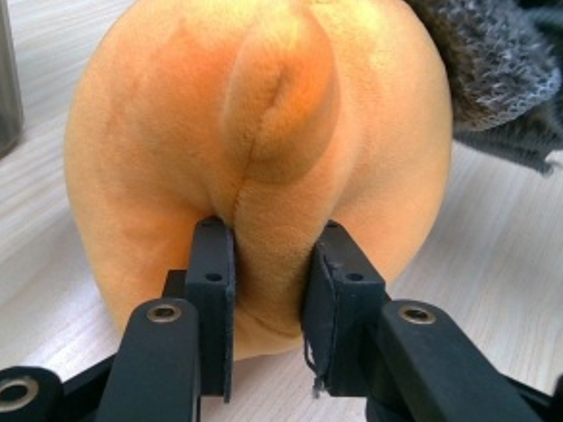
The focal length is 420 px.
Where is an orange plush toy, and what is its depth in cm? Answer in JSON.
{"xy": [261, 108], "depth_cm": 7.2}
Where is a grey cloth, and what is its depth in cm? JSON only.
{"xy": [540, 52], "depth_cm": 11.9}
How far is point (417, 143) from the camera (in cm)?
9.5
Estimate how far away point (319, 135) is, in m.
0.076
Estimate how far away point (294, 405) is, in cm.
14.9
